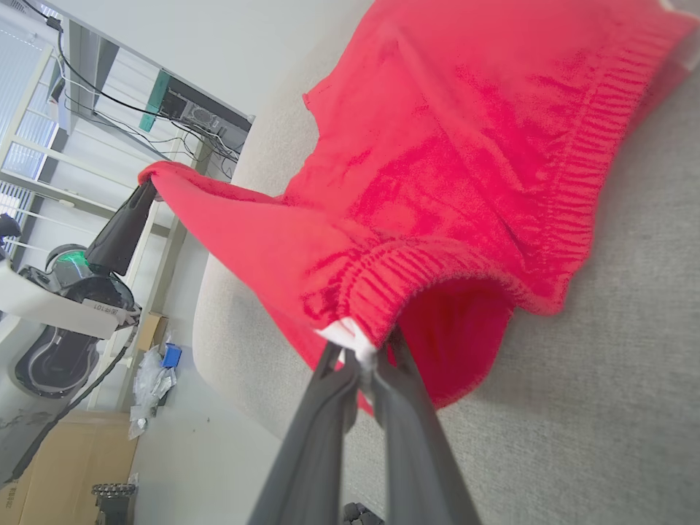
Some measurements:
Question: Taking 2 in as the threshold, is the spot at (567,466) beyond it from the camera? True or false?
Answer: true

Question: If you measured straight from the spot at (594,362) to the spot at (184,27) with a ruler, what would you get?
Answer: The distance of the spot at (594,362) from the spot at (184,27) is about 108.6 cm.

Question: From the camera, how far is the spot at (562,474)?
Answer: From the viewpoint of this photo, the spot at (562,474) is 12.0 cm away.

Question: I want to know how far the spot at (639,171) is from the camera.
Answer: The spot at (639,171) is at a depth of 12.4 cm.

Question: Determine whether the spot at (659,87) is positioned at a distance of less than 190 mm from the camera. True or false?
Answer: true

